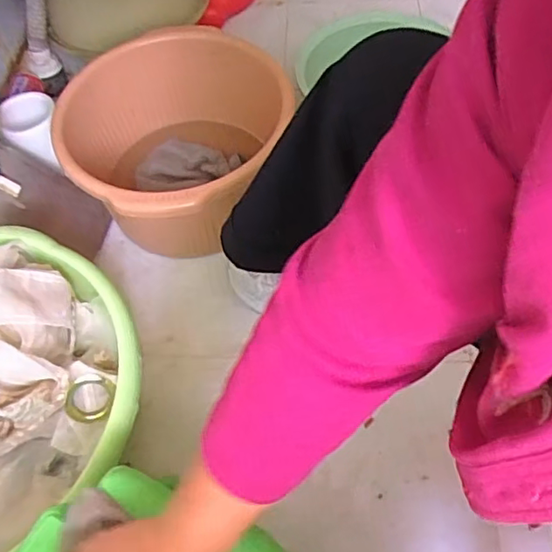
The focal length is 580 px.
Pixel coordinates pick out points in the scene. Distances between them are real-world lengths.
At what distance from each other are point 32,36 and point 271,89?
45.1cm

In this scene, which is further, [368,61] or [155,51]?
[155,51]

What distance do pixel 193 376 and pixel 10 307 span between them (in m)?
0.311

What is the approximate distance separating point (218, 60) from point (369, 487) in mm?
741

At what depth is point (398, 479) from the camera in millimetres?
799

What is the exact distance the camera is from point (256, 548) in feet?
1.684

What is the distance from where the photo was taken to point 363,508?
0.778m

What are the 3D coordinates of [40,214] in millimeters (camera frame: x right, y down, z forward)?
(-377, -99, 915)

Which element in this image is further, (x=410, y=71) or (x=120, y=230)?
(x=120, y=230)

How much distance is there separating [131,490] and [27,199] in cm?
53.7

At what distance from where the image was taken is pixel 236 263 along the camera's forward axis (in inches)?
28.36

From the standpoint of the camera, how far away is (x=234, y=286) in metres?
0.938

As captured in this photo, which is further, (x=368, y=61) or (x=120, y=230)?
(x=120, y=230)

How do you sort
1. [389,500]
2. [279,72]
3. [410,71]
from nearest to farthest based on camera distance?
1. [410,71]
2. [389,500]
3. [279,72]

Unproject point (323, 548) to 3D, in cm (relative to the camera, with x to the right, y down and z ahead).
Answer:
(6.1, 35.1, 74.9)

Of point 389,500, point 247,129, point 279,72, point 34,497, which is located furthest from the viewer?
point 247,129

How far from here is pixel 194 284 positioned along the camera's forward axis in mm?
947

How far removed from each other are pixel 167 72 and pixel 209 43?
9.2 cm

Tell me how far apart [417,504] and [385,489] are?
47mm

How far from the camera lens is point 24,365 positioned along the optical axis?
0.619 metres

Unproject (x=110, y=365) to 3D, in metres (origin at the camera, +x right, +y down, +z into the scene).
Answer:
(-0.208, 0.112, 0.723)

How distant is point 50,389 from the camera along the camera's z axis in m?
0.634

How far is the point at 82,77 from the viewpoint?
37.84 inches
